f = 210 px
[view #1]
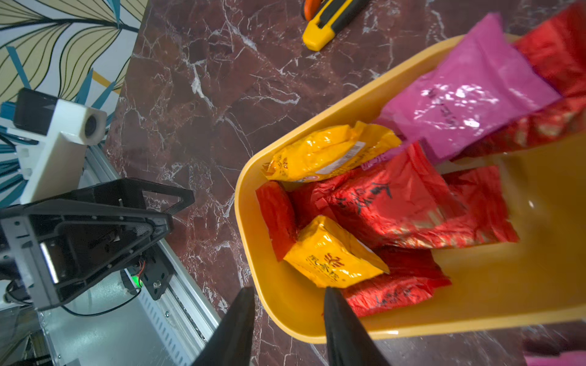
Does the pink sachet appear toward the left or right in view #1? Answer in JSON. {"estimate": "right"}
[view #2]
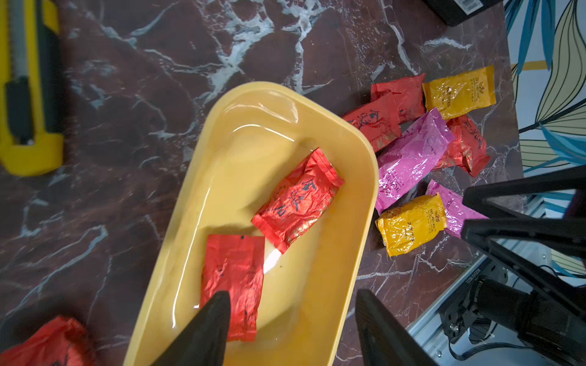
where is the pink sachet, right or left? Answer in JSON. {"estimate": "right"}
